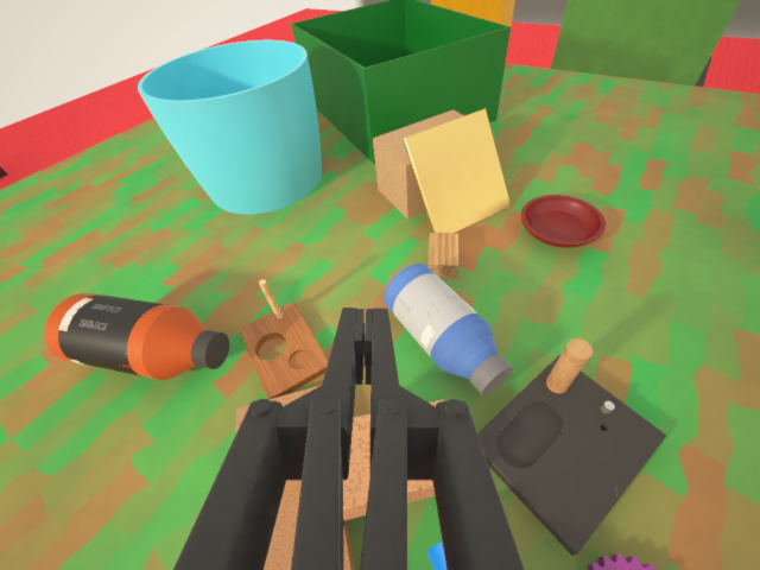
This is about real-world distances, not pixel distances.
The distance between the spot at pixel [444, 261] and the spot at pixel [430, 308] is 9 cm.
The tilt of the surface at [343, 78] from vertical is 0°.
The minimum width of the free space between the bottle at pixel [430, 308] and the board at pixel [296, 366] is 7 cm.
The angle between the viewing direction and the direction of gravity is 41°.
